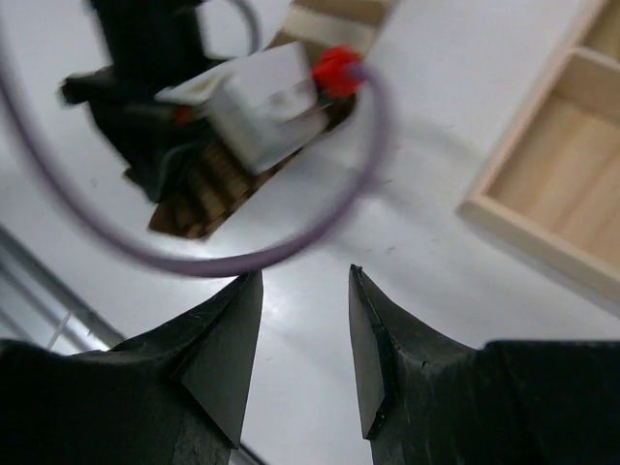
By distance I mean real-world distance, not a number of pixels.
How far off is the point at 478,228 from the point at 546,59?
136 millimetres

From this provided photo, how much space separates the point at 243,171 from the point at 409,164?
127mm

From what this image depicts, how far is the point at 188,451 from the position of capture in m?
0.075

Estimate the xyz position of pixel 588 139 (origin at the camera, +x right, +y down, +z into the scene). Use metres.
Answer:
(0.188, -0.064, 0.262)

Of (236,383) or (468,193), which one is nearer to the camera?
(236,383)

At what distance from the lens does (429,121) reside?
0.942 ft

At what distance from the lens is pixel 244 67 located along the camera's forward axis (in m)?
0.160

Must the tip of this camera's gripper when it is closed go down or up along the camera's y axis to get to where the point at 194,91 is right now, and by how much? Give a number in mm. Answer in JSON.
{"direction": "up", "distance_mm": 84}

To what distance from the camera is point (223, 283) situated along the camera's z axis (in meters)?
0.301

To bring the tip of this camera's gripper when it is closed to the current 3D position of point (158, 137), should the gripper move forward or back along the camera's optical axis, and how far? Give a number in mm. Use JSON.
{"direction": "forward", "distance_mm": 68}

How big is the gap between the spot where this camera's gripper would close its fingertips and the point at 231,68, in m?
0.094

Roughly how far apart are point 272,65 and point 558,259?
204 millimetres

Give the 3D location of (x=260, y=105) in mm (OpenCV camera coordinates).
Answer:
(-24, -53, 160)

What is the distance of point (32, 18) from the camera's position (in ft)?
1.230

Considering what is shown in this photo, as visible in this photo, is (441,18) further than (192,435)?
Yes

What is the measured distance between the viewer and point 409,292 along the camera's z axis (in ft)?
0.897

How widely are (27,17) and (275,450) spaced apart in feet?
1.524

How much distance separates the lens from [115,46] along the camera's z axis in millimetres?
198

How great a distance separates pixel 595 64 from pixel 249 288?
0.248 meters

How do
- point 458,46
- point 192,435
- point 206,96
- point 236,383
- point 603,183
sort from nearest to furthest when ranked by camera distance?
point 192,435
point 236,383
point 206,96
point 603,183
point 458,46

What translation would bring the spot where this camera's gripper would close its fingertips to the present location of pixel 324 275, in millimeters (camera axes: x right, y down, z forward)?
(10, 15, 137)

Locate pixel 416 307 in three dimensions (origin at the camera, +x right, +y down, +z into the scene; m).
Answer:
(0.070, 0.055, 0.271)

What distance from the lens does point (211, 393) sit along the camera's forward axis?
0.083 m

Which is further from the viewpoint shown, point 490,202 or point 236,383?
point 490,202

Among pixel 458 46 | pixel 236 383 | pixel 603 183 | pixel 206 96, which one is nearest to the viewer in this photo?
pixel 236 383

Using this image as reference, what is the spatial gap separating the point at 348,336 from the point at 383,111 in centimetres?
17.3

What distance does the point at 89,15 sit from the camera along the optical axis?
0.362m
